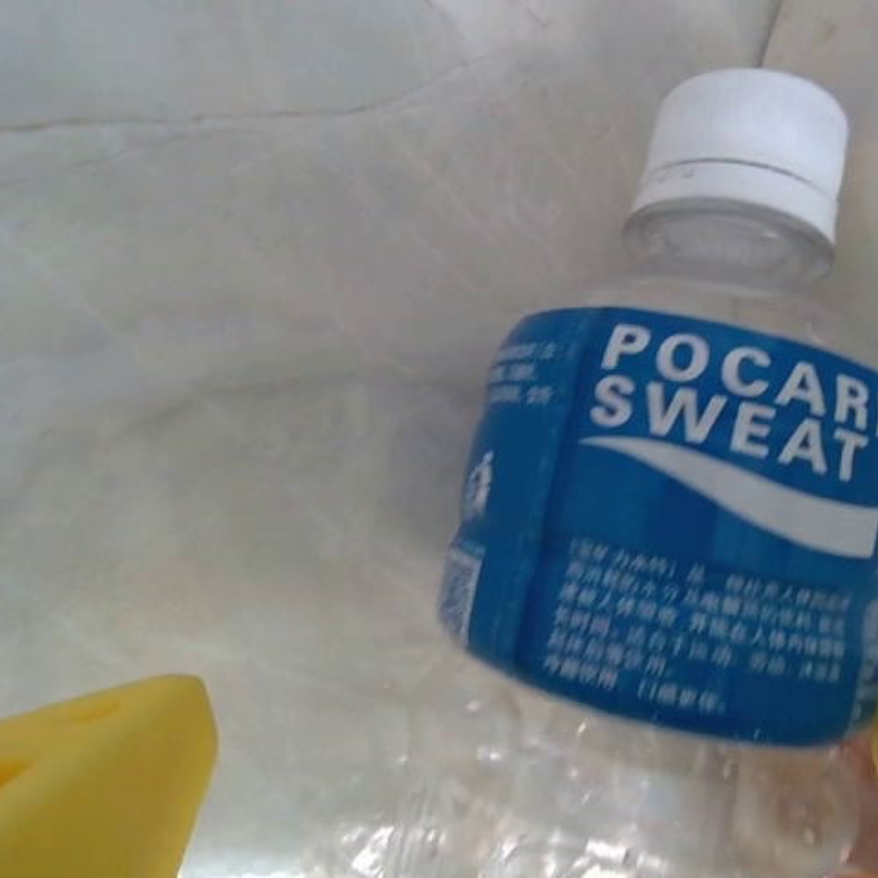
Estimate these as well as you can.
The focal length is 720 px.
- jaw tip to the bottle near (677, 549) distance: 0.030 m
